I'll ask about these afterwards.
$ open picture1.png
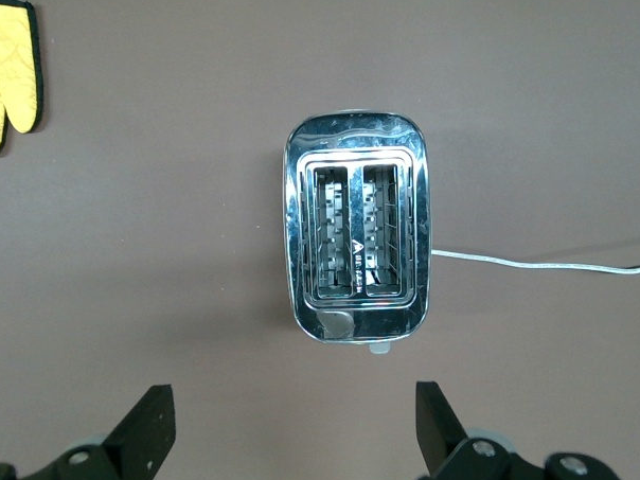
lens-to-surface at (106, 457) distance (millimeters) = 106
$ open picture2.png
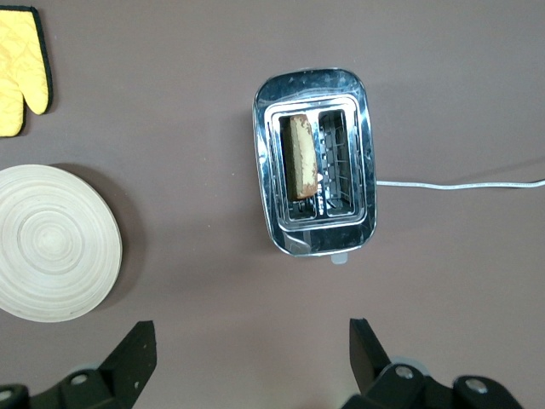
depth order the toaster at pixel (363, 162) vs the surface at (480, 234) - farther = surface at (480, 234)
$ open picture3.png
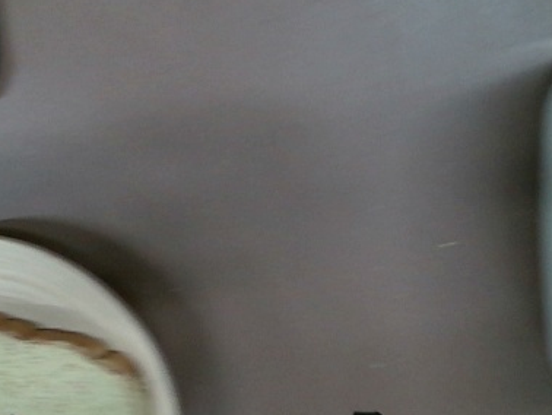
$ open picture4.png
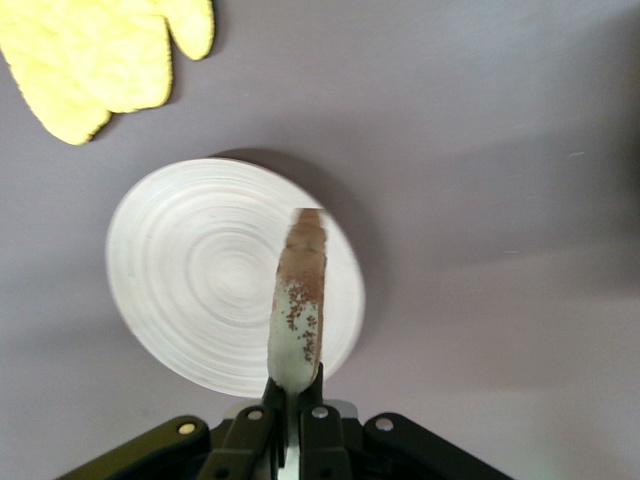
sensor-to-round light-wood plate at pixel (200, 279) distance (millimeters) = 469
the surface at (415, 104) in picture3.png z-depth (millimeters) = 408
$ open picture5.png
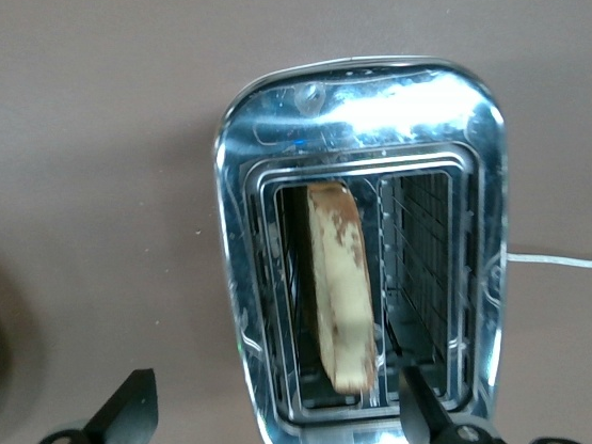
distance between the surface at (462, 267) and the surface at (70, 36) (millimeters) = 365
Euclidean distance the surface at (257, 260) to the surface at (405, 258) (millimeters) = 180
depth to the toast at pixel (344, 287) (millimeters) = 177
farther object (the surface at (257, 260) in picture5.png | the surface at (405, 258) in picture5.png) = surface at (405, 258) in picture5.png
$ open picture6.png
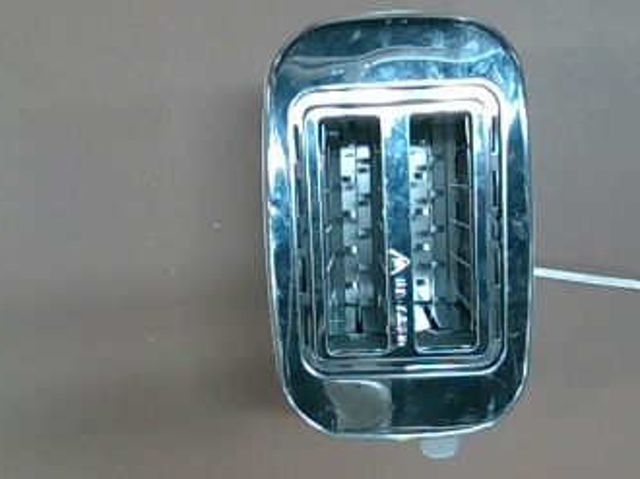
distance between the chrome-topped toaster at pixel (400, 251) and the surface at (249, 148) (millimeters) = 223
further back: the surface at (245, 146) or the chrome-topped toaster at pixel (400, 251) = surface at (245, 146)
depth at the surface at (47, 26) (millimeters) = 613
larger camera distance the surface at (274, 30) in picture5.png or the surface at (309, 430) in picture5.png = surface at (274, 30) in picture5.png
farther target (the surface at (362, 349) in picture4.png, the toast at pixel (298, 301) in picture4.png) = surface at (362, 349) in picture4.png
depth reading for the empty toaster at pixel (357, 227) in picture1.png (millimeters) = 434
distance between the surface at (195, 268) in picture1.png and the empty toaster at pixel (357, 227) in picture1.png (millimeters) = 308
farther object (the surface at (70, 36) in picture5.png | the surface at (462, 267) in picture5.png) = surface at (70, 36) in picture5.png
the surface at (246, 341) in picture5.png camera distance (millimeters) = 237
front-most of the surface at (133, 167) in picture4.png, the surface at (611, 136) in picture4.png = surface at (611, 136) in picture4.png
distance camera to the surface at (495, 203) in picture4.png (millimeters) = 388
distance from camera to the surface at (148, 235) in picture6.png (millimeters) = 625
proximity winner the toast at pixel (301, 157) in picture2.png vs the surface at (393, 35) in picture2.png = toast at pixel (301, 157) in picture2.png
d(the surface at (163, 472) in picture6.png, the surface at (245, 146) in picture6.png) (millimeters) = 287
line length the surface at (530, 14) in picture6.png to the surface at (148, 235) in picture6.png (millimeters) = 356
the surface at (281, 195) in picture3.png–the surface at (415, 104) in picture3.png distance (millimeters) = 114
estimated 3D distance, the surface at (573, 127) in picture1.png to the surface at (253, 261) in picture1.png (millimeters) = 507
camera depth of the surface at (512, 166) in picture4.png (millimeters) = 371
